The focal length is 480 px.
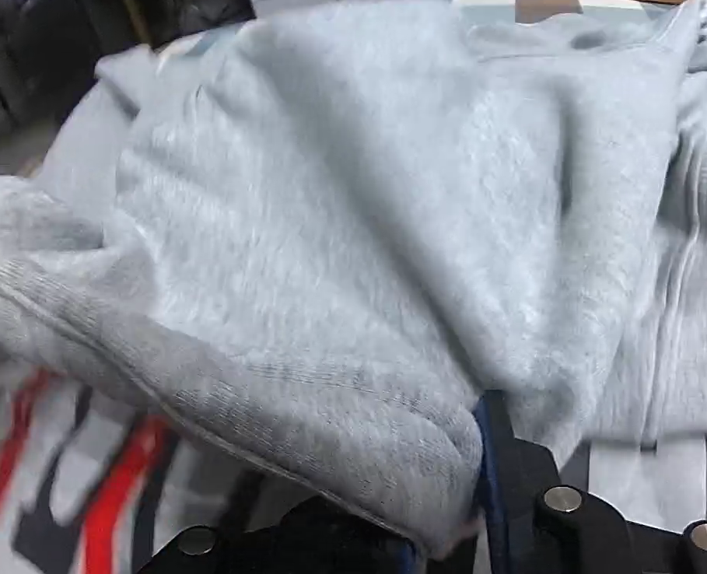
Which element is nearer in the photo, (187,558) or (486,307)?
(187,558)

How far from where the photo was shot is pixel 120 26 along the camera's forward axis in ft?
4.995

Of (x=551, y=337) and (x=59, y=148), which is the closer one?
(x=551, y=337)

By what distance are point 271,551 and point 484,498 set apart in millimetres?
43

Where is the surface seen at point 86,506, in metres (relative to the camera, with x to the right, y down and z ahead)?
(-0.121, 0.093, 0.170)

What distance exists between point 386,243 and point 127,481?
144mm

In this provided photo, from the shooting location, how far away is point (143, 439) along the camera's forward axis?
18.5cm

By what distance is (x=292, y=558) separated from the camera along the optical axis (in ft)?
0.221

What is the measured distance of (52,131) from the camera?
188.2 centimetres

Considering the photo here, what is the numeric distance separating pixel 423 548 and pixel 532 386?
0.198 ft

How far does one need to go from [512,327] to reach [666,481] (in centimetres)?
7.4

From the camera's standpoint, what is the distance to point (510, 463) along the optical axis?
88 millimetres

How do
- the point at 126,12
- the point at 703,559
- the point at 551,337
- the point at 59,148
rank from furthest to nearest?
the point at 126,12 > the point at 59,148 > the point at 551,337 > the point at 703,559

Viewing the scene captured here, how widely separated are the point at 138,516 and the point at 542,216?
188mm

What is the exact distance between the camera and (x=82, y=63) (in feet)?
5.162

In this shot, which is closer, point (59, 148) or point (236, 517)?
point (236, 517)

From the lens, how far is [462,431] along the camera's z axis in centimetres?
9.6

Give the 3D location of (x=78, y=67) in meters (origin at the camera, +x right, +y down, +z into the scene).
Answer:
(-1.174, -0.867, 1.590)

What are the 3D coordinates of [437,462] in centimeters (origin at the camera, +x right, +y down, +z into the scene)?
(1.5, 3.4, 8.7)

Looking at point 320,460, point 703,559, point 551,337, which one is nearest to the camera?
point 703,559

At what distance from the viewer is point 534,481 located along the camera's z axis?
8.2 cm

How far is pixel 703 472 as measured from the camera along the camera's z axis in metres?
0.116

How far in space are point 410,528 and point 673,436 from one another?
105 mm
